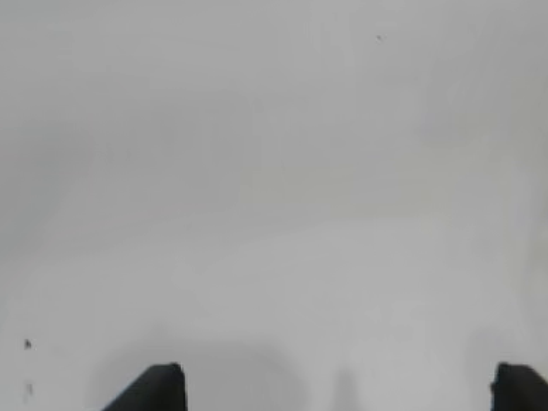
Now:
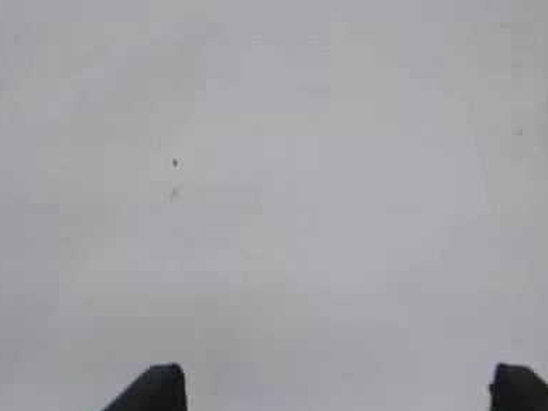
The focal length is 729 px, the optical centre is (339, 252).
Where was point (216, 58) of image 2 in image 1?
[76, 166]
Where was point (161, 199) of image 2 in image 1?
[15, 404]
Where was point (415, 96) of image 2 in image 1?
[351, 216]
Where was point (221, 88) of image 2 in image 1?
[84, 217]
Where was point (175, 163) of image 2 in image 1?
[30, 344]
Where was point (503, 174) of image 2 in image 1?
[466, 337]
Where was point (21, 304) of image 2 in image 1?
out of view
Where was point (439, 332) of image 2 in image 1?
out of view
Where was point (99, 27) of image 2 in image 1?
out of view
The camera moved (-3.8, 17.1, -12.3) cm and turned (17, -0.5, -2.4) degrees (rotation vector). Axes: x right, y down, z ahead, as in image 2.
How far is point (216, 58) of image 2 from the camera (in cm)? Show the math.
Same point in image 1: (76, 166)
Lens distortion: small
Without the rotation = (76, 166) rotated by (-17, 0.5, 2.4) degrees = (81, 373)
Shift in y = 373 - 58 = 315 px
Pixels from centre = 373 - 252 = 121 px
Depth = (focal length · move down - pixels from centre · move ahead) / shift = (729 · 17.1 - 121 · (-12.3)) / 315 = (12465.9 - (-1488.3)) / 315 = 13954.2 / 315 = 44.3 cm
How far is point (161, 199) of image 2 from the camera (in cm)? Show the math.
Same point in image 1: (15, 404)
Lens distortion: small
Without the rotation = (15, 404) rotated by (-17, 0.5, 2.4) degrees = (-25, 635)
Shift in y = 635 - 199 = 436 px
Pixels from centre = 635 - 252 = 383 px
Depth = (focal length · move down - pixels from centre · move ahead) / shift = (729 · 17.1 - 383 · (-12.3)) / 436 = (12465.9 - (-4710.9)) / 436 = 17176.8 / 436 = 39.4 cm
